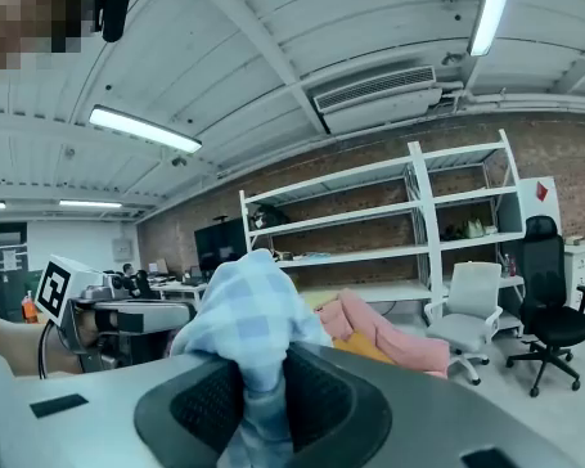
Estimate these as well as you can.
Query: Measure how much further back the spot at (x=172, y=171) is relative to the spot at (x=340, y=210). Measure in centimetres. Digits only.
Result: 64
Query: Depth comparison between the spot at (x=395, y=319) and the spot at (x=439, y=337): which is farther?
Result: spot at (x=395, y=319)
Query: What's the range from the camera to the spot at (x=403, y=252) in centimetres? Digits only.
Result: 171
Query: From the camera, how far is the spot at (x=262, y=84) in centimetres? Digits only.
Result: 176
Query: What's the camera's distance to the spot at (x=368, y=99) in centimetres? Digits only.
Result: 187
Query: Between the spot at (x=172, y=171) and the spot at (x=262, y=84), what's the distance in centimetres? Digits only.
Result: 248
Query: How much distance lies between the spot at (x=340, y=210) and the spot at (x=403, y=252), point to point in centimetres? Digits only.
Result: 107
